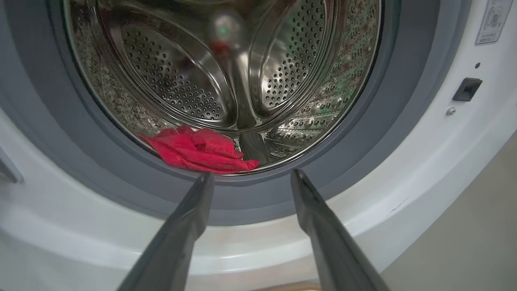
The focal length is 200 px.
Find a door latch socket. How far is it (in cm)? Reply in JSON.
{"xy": [466, 89], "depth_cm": 16.5}
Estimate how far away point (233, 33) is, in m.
0.394
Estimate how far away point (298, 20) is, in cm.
41.1
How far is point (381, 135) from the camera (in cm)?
18.8
